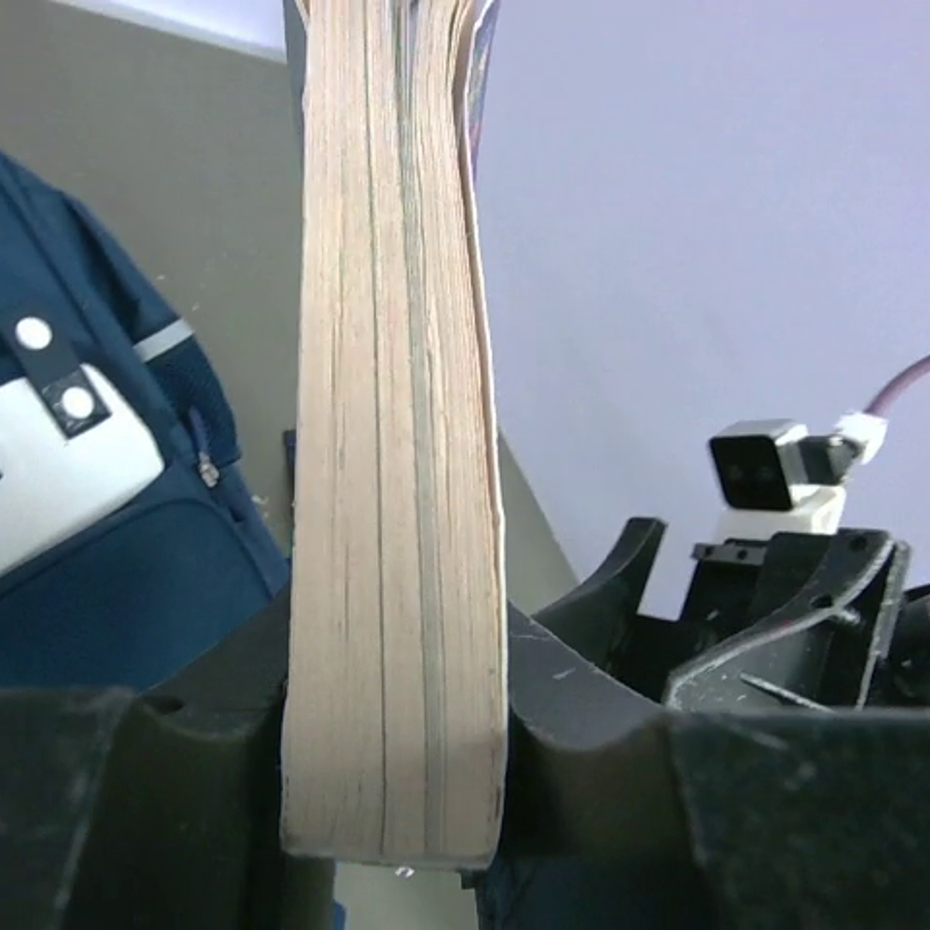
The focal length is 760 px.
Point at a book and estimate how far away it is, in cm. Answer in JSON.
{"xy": [396, 686], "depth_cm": 7.6}
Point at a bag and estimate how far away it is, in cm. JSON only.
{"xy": [8, 502], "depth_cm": 29.0}
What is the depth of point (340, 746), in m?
0.074
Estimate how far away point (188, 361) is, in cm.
41.0
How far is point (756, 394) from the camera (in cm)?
66.1
